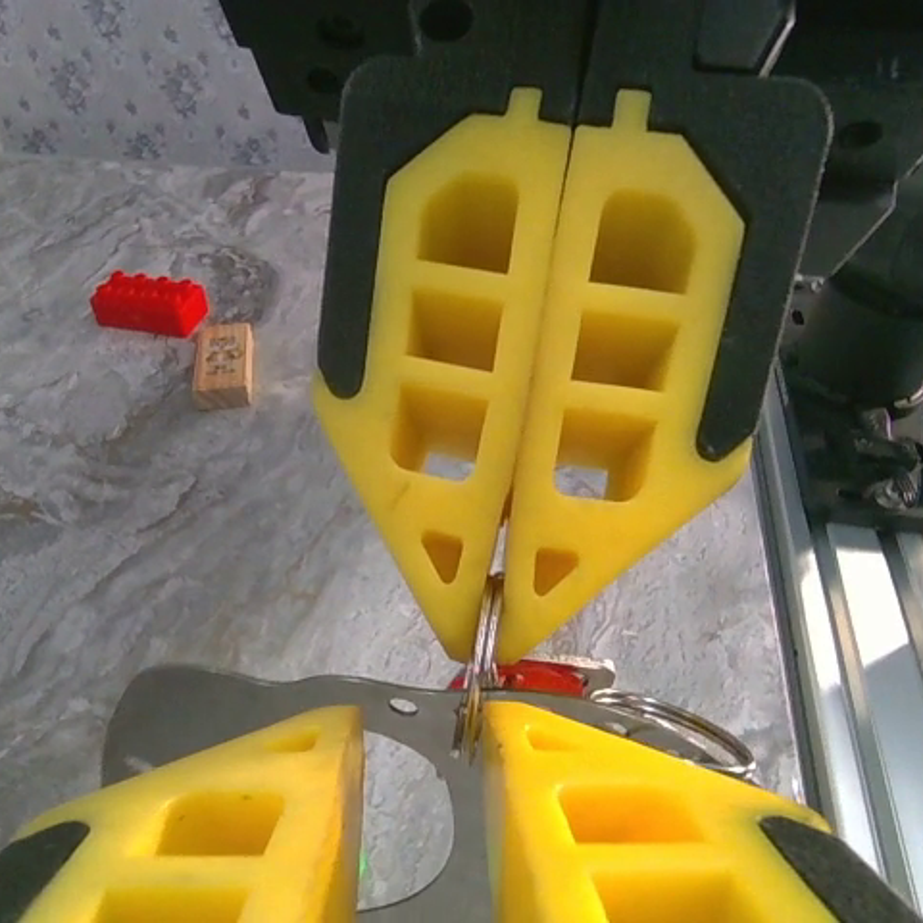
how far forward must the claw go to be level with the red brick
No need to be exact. About 0.38 m
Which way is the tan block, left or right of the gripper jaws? Left
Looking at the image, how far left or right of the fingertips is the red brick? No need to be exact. 0.16 m left
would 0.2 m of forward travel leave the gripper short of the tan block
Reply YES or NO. YES
